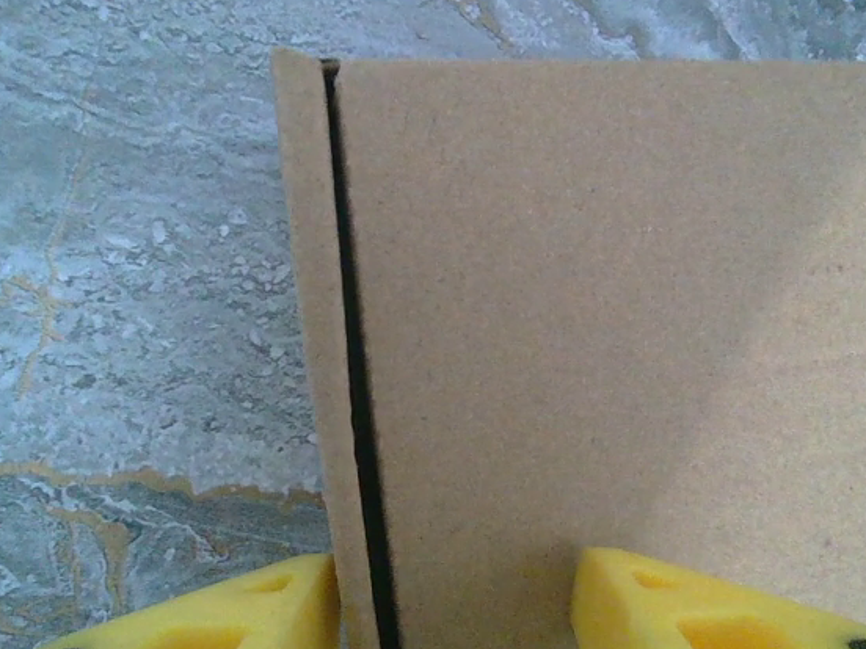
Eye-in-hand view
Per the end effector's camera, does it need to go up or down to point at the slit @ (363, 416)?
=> Move the hand up.
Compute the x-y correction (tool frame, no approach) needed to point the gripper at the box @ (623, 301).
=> The offset is 2.5 cm to the right and 3.9 cm up.
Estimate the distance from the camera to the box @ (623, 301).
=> Estimated at 9.2 cm.
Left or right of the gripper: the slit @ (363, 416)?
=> left
